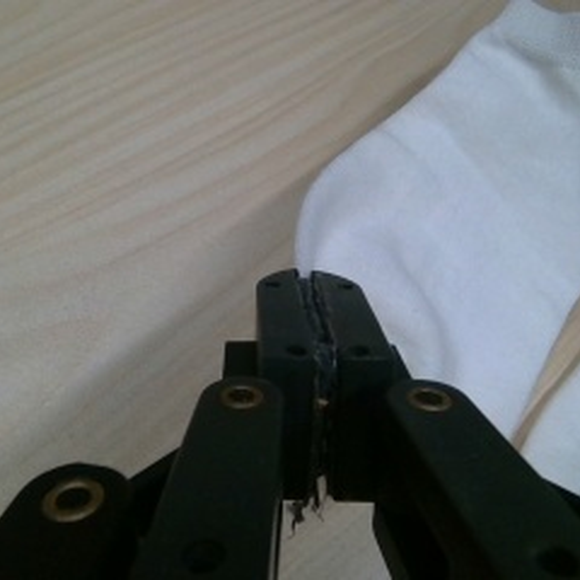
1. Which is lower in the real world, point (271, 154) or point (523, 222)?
point (271, 154)
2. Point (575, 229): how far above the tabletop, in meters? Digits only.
0.020
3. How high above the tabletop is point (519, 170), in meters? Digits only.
0.025
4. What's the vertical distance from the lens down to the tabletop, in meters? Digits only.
0.138
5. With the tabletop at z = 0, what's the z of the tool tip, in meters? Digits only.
0.037
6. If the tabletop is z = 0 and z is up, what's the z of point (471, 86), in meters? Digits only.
0.031
